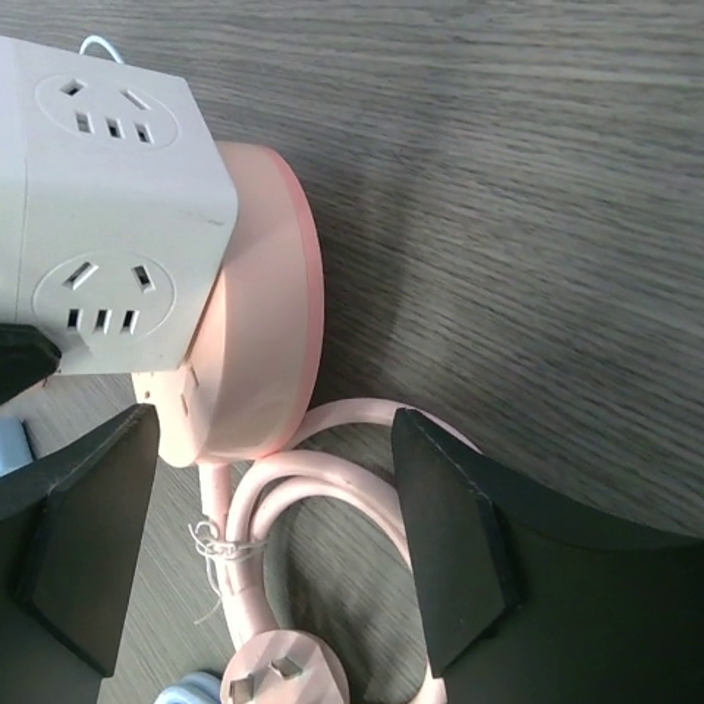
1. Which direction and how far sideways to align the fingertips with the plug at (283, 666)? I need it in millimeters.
Right 3mm
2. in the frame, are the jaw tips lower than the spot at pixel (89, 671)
No
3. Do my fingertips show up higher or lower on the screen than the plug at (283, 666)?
Higher
